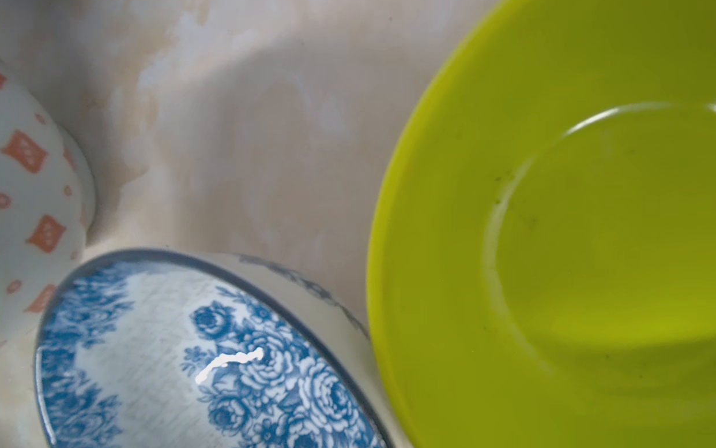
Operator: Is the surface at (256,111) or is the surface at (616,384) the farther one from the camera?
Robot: the surface at (256,111)
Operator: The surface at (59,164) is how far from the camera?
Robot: 130 millimeters
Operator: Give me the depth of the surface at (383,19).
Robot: 115 millimeters
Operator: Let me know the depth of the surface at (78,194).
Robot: 140 millimeters
